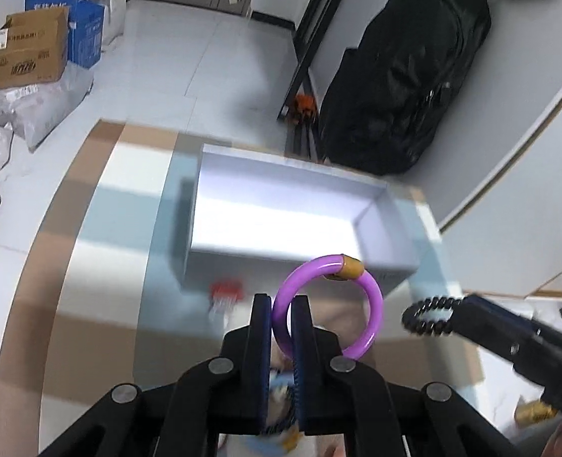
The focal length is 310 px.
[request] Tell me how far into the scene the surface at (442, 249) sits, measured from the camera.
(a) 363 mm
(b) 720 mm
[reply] a
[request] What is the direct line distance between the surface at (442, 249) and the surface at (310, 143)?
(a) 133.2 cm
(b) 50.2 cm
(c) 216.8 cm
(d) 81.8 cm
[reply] d
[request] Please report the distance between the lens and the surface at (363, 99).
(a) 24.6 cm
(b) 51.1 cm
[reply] b
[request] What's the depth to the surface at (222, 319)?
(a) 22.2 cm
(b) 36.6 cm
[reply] a
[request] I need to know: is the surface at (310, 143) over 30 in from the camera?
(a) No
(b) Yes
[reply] b
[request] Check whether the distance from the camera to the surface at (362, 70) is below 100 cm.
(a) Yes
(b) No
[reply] a
